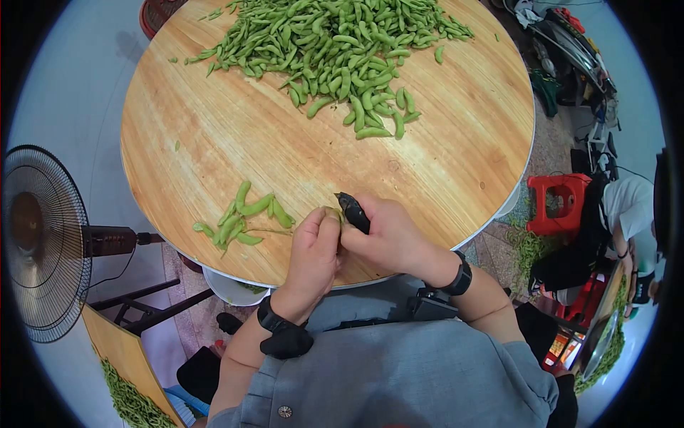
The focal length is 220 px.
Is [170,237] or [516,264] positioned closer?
[170,237]

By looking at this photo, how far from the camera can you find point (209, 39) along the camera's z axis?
1.129 ft

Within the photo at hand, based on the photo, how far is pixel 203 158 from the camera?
1.052ft

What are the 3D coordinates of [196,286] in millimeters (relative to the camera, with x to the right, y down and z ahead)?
(-879, 505, 1072)

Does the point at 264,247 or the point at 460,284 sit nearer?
the point at 460,284

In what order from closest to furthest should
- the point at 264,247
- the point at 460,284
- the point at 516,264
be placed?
the point at 460,284 → the point at 264,247 → the point at 516,264

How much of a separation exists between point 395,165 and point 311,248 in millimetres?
177

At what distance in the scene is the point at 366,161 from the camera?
0.32 meters

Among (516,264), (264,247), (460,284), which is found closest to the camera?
(460,284)

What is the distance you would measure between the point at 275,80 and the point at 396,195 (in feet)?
0.93

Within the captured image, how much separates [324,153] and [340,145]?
0.03 metres

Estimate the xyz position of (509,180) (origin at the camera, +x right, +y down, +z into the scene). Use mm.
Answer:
(321, -46, 317)

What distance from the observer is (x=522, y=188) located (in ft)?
3.48

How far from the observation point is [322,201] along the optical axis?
0.31 meters

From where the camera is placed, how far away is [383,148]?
320mm

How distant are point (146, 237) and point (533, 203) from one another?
7.126 ft

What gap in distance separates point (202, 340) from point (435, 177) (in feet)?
5.36

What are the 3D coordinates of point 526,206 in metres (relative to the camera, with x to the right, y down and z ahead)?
(1.241, 0.010, 1.050)

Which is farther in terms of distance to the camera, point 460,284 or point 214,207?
point 214,207

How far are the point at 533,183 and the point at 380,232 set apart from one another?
1509 millimetres

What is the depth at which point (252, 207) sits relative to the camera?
30.4cm

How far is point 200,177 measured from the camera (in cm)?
31.8

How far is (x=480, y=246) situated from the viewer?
1.06 meters
